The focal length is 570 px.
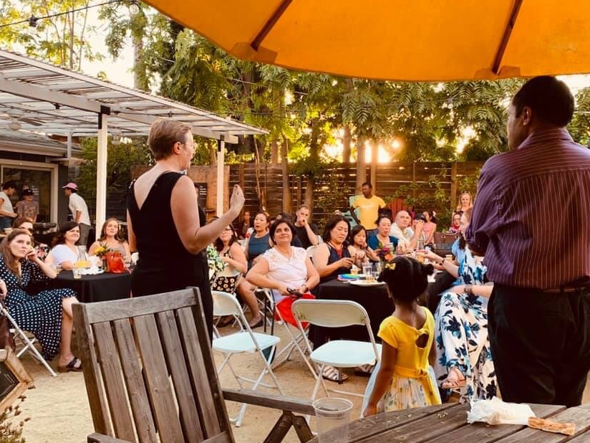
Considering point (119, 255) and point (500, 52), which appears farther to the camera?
point (119, 255)

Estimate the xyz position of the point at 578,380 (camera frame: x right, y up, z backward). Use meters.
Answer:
(1.02, -0.57, -2.04)

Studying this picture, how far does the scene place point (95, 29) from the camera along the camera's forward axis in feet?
77.8

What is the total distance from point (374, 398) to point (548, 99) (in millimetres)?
1626

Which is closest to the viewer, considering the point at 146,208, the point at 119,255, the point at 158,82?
the point at 146,208

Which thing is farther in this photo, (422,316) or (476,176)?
(476,176)

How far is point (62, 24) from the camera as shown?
23.5 metres

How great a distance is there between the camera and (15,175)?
50.2 ft

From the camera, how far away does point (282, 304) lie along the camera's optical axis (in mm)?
5439

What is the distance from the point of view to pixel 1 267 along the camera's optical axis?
548 centimetres

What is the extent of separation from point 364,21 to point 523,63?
0.67 m

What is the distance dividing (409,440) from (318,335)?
3.58m

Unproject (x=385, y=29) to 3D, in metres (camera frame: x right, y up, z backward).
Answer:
(0.34, 0.72, -2.11)

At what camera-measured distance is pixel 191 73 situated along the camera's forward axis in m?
14.6

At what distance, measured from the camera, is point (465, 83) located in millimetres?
13193

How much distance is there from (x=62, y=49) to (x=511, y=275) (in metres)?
24.9

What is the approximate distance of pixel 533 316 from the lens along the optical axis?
1.97m

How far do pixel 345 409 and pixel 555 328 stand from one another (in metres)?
0.91

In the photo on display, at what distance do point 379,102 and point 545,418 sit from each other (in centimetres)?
1212

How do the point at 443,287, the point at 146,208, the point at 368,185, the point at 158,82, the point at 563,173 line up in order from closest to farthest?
1. the point at 563,173
2. the point at 146,208
3. the point at 443,287
4. the point at 368,185
5. the point at 158,82

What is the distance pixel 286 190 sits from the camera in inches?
617

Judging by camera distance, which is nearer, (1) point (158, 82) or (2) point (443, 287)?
(2) point (443, 287)

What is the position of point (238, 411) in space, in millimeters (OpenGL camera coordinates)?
(-427, -1432, -4359)
